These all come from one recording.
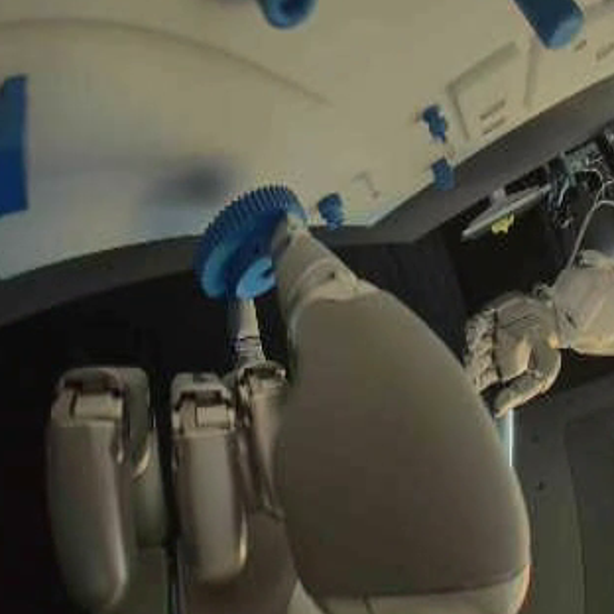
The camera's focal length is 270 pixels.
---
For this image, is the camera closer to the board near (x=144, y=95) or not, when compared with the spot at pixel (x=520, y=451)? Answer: yes
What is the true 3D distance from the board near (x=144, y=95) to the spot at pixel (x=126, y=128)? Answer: About 0.015 m, straight-line.
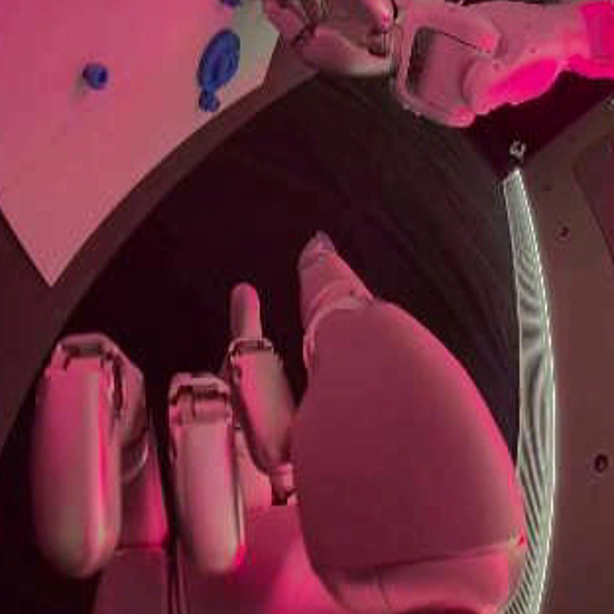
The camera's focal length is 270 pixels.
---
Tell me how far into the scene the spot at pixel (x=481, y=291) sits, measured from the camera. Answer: The depth is 1.237 m.
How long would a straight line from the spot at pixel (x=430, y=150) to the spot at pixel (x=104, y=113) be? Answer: I'd say 1.675 m.
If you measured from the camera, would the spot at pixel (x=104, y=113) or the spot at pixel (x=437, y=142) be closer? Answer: The spot at pixel (x=104, y=113) is nearer.
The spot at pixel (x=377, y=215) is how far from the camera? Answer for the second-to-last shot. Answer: Looks like 0.360 m.
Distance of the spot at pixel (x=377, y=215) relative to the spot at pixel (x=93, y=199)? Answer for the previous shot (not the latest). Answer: It's about 0.332 m.
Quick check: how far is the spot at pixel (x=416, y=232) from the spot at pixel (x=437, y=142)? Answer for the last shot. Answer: 0.890 m or so.
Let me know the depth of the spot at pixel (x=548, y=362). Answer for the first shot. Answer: About 0.234 m.
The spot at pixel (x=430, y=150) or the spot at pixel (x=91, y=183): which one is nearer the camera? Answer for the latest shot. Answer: It looks like the spot at pixel (x=91, y=183) is nearer.
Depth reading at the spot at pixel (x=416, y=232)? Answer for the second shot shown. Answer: 1.062 m.
